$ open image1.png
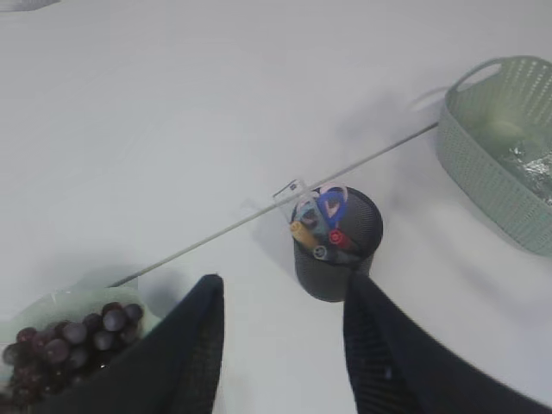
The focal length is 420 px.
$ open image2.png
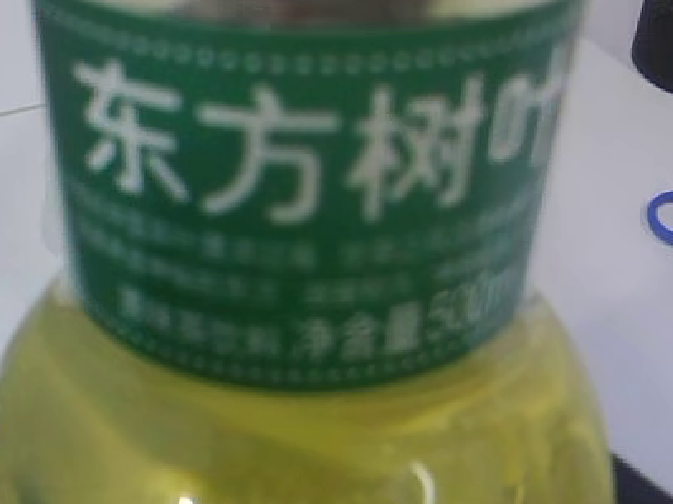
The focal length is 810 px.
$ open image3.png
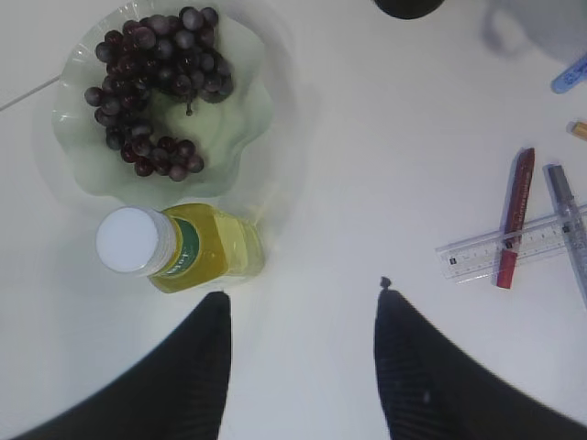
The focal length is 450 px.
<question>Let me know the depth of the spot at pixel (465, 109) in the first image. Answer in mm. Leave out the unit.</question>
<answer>514</answer>
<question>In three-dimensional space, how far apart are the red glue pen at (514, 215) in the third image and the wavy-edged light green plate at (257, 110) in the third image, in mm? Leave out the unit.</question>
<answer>257</answer>
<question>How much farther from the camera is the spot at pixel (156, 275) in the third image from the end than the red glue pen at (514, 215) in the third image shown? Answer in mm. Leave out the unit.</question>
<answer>66</answer>
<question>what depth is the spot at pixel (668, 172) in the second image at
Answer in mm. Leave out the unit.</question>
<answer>457</answer>
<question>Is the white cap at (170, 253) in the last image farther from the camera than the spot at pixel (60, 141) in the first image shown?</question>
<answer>No</answer>
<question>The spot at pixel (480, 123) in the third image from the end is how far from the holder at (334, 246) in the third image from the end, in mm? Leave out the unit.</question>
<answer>306</answer>
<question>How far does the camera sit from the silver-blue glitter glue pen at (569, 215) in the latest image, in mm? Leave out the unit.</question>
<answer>406</answer>
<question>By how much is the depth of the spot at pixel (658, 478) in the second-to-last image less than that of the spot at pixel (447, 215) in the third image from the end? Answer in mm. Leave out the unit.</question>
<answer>142</answer>
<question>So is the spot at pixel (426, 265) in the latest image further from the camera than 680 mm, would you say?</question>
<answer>No</answer>
